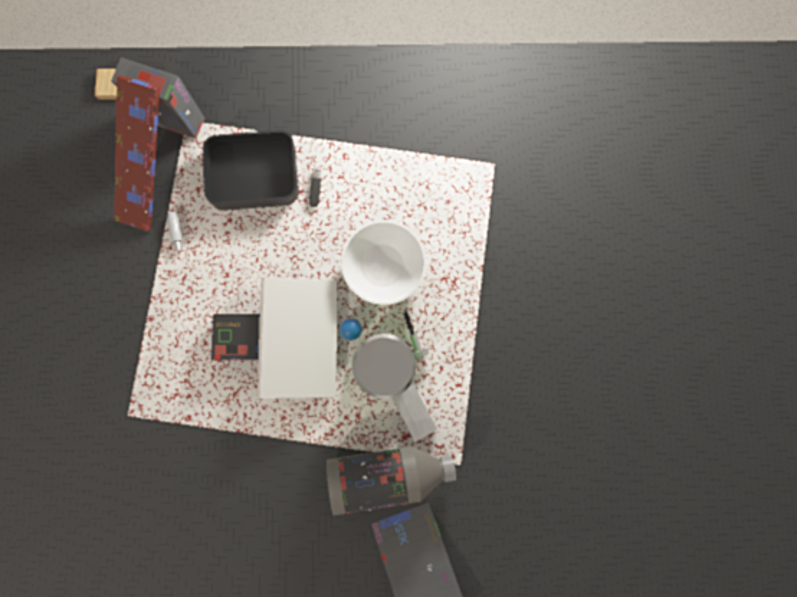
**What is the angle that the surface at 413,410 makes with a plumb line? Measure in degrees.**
90

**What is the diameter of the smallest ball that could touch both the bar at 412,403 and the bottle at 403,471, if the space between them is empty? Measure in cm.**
0.8

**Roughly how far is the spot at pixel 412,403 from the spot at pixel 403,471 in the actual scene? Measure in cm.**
9.0

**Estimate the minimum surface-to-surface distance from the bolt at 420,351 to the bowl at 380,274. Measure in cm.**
2.1

